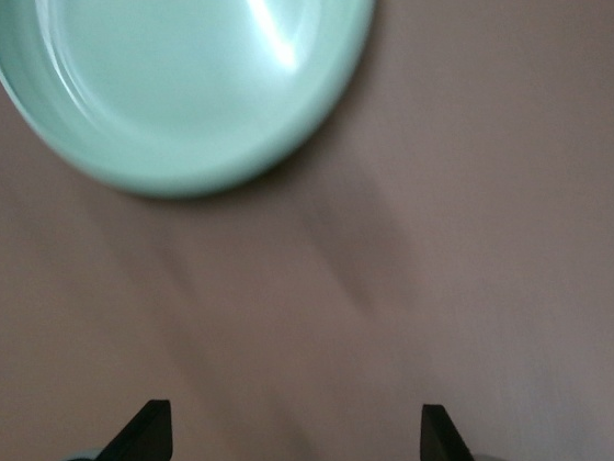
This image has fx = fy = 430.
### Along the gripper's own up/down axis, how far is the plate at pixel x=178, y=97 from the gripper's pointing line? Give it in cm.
up by 14.5 centimetres

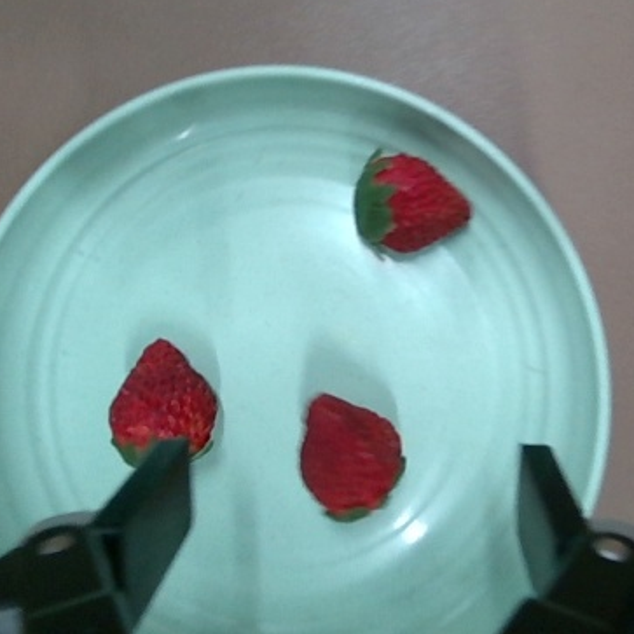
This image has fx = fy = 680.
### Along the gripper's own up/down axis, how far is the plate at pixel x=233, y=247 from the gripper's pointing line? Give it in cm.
up by 5.3 centimetres

